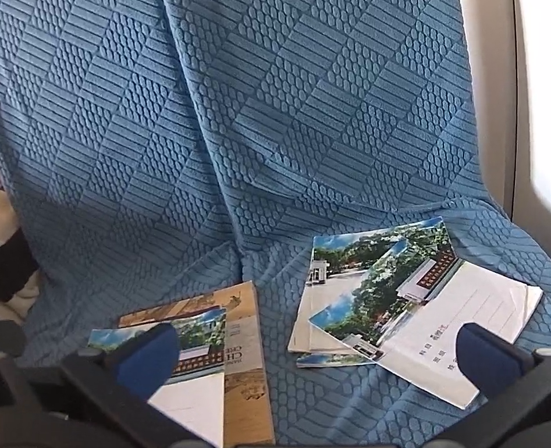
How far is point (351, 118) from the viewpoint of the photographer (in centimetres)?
48.2

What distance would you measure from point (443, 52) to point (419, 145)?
0.396 ft

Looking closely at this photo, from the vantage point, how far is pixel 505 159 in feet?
1.909

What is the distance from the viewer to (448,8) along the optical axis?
408mm

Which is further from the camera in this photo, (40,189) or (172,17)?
(40,189)

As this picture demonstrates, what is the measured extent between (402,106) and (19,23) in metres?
0.516

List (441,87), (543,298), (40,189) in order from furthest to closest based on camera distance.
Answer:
(40,189) → (441,87) → (543,298)

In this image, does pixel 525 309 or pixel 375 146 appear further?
pixel 375 146

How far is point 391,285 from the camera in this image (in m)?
0.475

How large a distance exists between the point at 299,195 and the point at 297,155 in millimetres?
52

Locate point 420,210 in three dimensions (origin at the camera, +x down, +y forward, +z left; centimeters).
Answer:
(-1.8, 54.1, -19.0)

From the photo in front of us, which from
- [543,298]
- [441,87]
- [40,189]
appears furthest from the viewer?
[40,189]

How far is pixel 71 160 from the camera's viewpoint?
1.738 feet

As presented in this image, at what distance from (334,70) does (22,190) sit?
1.525ft

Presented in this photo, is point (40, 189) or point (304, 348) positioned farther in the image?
point (40, 189)

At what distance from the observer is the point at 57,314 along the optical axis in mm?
581

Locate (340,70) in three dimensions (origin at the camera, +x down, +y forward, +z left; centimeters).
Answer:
(-17.0, 45.1, -7.0)

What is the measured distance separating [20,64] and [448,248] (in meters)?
0.614

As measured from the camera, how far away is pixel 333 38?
43.1 cm

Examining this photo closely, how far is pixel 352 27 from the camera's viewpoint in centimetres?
42.5

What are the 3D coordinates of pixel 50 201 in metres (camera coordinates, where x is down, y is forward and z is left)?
(-0.033, 0.554, 0.323)

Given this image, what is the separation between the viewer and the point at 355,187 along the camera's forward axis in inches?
20.65

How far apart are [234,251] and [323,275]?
0.127m
